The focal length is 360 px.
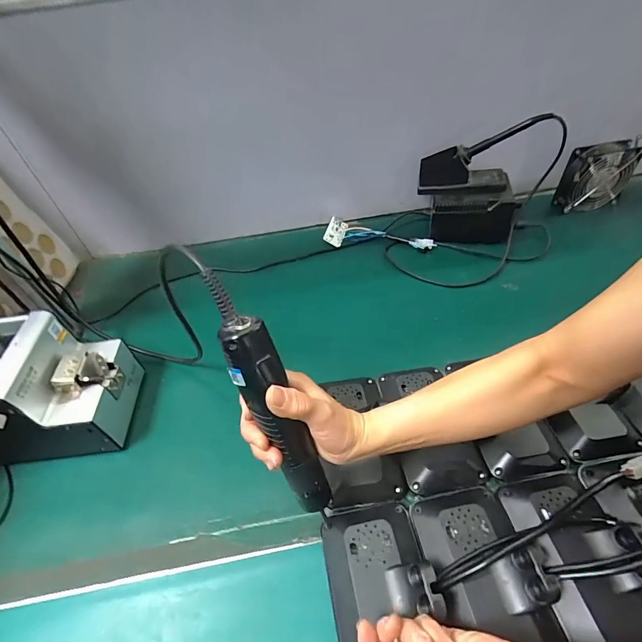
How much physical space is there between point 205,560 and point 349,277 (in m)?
0.470

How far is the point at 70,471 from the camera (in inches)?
17.62

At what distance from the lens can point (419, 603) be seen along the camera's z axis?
29.9 centimetres

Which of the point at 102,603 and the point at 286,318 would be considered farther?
the point at 286,318

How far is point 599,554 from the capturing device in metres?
0.323

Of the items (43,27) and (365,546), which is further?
(43,27)

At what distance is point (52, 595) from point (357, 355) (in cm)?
47.1

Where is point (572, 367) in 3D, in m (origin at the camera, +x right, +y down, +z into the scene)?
(0.208, 0.038, 0.295)

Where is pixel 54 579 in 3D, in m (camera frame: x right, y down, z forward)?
(-0.277, 0.268, 0.372)

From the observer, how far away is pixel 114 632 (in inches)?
13.23

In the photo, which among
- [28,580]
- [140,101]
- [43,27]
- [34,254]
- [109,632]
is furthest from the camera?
[34,254]

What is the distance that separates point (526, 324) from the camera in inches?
23.27

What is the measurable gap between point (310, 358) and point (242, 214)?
0.396m

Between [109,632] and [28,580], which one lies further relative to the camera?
[28,580]

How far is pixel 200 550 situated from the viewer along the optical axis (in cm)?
37.8

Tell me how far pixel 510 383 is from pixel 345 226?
1.716 feet

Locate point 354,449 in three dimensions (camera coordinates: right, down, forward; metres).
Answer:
(0.028, 0.109, 0.303)

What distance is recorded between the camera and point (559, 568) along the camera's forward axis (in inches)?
12.55

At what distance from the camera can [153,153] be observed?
67.4cm

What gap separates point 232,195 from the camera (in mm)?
764

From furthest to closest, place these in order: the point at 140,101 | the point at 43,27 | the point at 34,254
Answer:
the point at 34,254 → the point at 140,101 → the point at 43,27

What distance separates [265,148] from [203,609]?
668 mm

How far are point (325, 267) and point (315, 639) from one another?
52.7 centimetres
